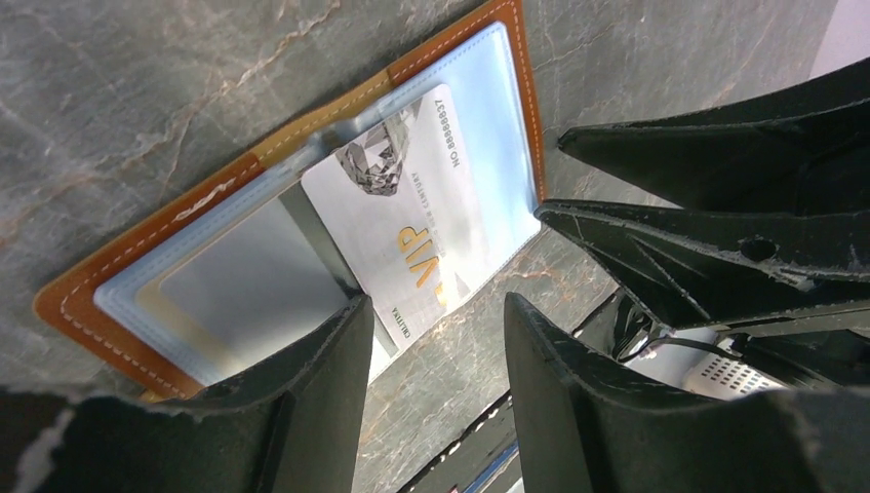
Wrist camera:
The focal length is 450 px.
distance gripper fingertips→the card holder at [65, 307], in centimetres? 9.7 cm.
